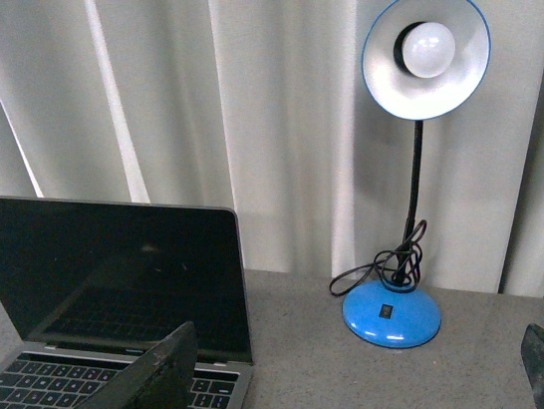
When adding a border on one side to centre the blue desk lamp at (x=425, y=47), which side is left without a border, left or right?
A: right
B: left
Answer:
B: left
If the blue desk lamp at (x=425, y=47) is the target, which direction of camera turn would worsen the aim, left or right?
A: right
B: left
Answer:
B: left
